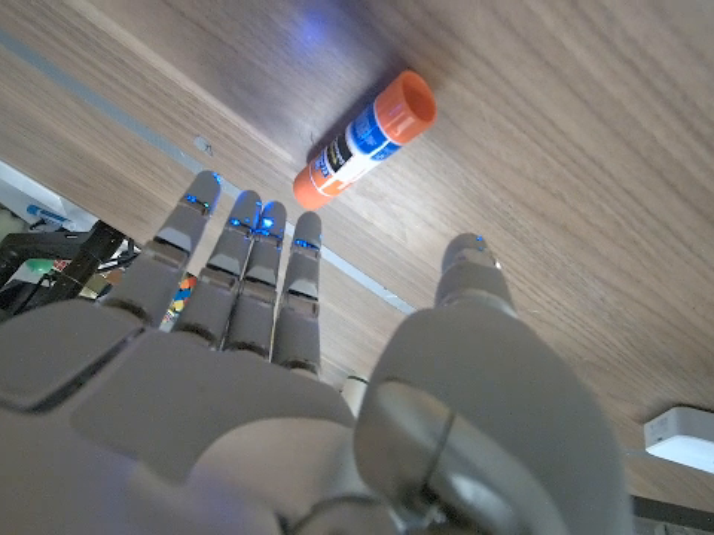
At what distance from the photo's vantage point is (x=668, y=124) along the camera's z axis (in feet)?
0.545

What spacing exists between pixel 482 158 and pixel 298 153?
119mm

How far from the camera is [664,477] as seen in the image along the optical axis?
52.8 cm

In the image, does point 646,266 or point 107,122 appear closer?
point 646,266

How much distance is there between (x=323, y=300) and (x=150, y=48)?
292 mm

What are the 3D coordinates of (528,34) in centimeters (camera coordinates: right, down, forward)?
(6.9, -8.9, 15.1)

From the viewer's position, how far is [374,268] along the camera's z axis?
0.324 metres

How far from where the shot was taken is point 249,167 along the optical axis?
0.259 metres

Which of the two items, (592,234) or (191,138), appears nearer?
(592,234)

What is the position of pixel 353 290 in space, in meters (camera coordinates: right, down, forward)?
(-0.007, 0.024, 0.371)

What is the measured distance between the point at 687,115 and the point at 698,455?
345 millimetres

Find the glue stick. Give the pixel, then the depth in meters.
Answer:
[363,140], 0.180 meters

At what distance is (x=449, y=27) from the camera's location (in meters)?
0.154

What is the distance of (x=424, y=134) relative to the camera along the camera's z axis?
0.651 ft

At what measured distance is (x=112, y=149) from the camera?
29.3 cm

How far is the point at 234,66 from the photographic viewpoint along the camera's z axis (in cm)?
19.3

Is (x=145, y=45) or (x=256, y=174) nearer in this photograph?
(x=145, y=45)
